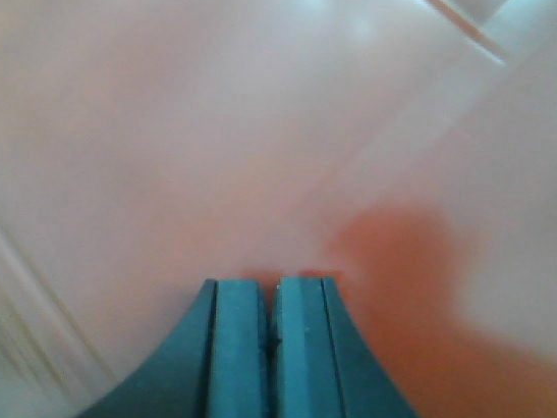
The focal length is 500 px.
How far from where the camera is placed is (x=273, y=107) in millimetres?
128

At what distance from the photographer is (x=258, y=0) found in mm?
129

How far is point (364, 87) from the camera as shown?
12.4cm

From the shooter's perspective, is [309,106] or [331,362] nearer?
[331,362]

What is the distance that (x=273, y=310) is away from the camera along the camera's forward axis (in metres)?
0.106

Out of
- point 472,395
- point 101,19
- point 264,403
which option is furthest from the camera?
point 101,19

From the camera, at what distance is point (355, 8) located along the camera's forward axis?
124 mm

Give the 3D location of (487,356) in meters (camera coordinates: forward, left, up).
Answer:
(0.113, -0.045, -0.032)

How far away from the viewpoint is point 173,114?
5.22 inches

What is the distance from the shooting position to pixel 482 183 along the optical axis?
117mm

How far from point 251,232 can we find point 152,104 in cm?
4.4

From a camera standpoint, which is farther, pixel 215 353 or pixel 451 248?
pixel 451 248

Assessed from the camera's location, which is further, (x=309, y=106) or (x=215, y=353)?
(x=309, y=106)

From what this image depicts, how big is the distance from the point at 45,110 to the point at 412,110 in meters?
0.099

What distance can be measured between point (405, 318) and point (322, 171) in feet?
0.129

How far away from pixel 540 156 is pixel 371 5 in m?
0.053

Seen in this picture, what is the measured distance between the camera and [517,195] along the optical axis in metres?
0.115

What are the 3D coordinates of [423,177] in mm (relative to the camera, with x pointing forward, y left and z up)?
(120, -34, 7)

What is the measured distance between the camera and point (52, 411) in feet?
0.416

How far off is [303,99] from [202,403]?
0.260 ft

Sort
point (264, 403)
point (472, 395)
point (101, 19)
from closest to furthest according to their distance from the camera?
1. point (264, 403)
2. point (472, 395)
3. point (101, 19)

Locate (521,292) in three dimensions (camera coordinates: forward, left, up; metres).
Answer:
(0.113, -0.053, -0.018)
